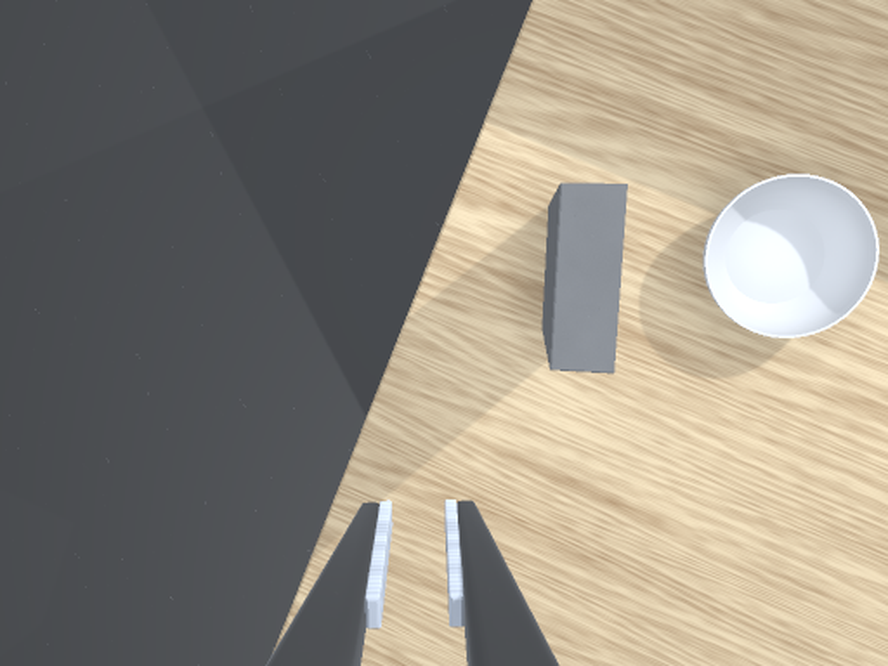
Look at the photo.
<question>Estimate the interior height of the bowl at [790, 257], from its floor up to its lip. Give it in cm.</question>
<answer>~2.6cm</answer>
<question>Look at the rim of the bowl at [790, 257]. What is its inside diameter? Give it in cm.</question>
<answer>~10.0cm</answer>
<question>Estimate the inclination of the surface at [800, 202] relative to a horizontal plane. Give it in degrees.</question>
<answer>~34°</answer>
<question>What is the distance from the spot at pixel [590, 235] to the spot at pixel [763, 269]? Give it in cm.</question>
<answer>~20.2cm</answer>
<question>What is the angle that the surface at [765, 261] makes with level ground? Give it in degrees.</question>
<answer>~0°</answer>
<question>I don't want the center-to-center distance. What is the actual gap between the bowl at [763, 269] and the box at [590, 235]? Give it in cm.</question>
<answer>~7.1cm</answer>
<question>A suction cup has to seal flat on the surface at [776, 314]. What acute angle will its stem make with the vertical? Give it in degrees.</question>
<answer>~35°</answer>
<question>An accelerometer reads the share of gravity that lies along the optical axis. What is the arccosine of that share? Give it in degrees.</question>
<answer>~11°</answer>
